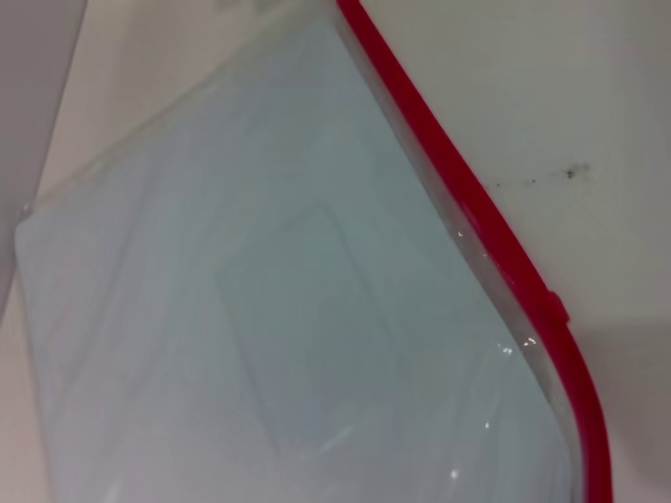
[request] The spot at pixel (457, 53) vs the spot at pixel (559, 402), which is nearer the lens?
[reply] The spot at pixel (559, 402).
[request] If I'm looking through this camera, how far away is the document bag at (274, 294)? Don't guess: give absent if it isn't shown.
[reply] 284mm.
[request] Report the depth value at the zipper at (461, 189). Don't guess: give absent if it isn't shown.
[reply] 256mm.
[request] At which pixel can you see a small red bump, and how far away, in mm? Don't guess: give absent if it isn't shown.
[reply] (556, 308), 223mm
